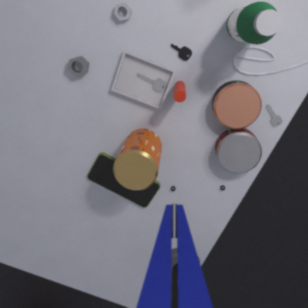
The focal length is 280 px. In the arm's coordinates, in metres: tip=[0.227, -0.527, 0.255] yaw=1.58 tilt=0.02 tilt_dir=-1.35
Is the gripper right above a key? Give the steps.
Key: at (155, 82)
Where the gripper would land: (178, 91)
Error right in the image ≈ -0.042 m
Error up in the image ≈ -0.001 m
Image right, in the arm's axes = (cos(yaw), sin(yaw)) = (cos(1.58), sin(1.58)) = (-0.009, 1.000)
Image up, in the arm's axes = (-sin(yaw), cos(yaw)) = (-1.000, -0.009)
Move = error right · image right + error up · image up = -0.042 · (-0.009, 1.000) + (-0.001) · (-1.000, -0.009) = (0.001, -0.042) m
Goal = tip + move = (0.227, -0.527) + (0.001, -0.042) = (0.228, -0.569) m
Distance to move = √(0.001² + (-0.042)²) = 0.042 m
Lined up (within 0.02 m)? 0.042 ≥ 0.02, so no
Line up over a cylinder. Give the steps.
Cylinder: at (179, 91)
Where the gripper would land: (178, 91)
Error right in the image ≈ 0.002 m
Error up in the image ≈ -0.001 m
Image right, in the arm's axes = (cos(yaw), sin(yaw)) = (cos(1.58), sin(1.58)) = (-0.009, 1.000)
Image up, in the arm's axes = (-sin(yaw), cos(yaw)) = (-1.000, -0.009)
Move = error right · image right + error up · image up = 0.002 · (-0.009, 1.000) + (-0.001) · (-1.000, -0.009) = (0.001, 0.002) m
Goal = tip + move = (0.227, -0.527) + (0.001, 0.002) = (0.228, -0.525) m
Distance to move = √(0.001² + 0.002²) = 0.002 m
Lined up before moving (within 0.02 m)? 0.002 < 0.02, so yes
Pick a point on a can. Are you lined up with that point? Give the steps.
Can: at (236, 104)
Where the gripper would land: (178, 91)
Error right in the image ≈ 0.103 m
Error up in the image ≈ -0.033 m
Image right, in the arm's axes = (cos(yaw), sin(yaw)) = (cos(1.58), sin(1.58)) = (-0.009, 1.000)
Image up, in the arm's axes = (-sin(yaw), cos(yaw)) = (-1.000, -0.009)
Move = error right · image right + error up · image up = 0.103 · (-0.009, 1.000) + (-0.033) · (-1.000, -0.009) = (0.032, 0.103) m
Goal = tip + move = (0.227, -0.527) + (0.032, 0.103) = (0.259, -0.424) m
Distance to move = √(0.032² + 0.103²) = 0.108 m
Lined up (within 0.02 m)? 0.108 ≥ 0.02, so no
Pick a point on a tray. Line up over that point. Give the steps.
Tray: at (139, 85)
Where the gripper would land: (178, 91)
Error right in the image ≈ -0.072 m
Error up in the image ≈ -0.007 m (as if seen from straight overhead; perspective puts the point's pixel above the landing spot)
Image right, in the arm's axes = (cos(yaw), sin(yaw)) = (cos(1.58), sin(1.58)) = (-0.009, 1.000)
Image up, in the arm's axes = (-sin(yaw), cos(yaw)) = (-1.000, -0.009)
Move = error right · image right + error up · image up = -0.072 · (-0.009, 1.000) + (-0.007) · (-1.000, -0.009) = (0.008, -0.072) m
Goal = tip + move = (0.227, -0.527) + (0.008, -0.072) = (0.235, -0.599) m
Distance to move = √(0.008² + (-0.072)²) = 0.072 m
Lined up before moving (within 0.02 m)? 0.072 ≥ 0.02, so no
